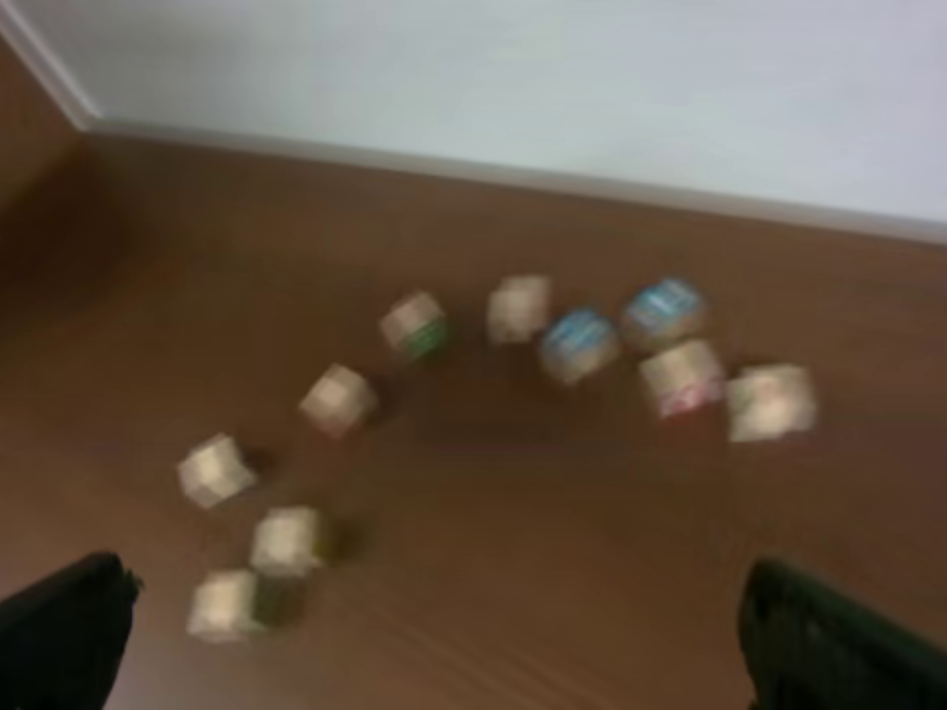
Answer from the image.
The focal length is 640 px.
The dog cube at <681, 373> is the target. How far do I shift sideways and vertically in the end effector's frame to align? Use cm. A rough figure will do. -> 16 cm to the right, then 11 cm down
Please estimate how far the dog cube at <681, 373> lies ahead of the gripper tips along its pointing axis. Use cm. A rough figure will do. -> about 30 cm
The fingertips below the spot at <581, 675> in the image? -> no
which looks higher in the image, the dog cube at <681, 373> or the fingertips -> the dog cube at <681, 373>
